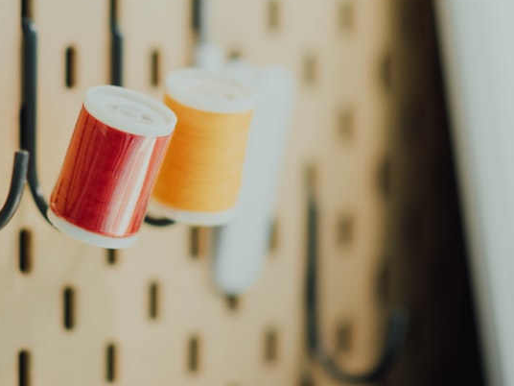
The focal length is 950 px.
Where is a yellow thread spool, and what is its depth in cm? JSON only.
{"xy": [204, 147], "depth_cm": 30.0}
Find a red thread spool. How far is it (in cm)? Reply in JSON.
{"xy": [112, 165], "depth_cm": 28.2}
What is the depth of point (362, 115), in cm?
40.7
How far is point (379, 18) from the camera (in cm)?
41.0
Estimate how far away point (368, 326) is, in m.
0.411
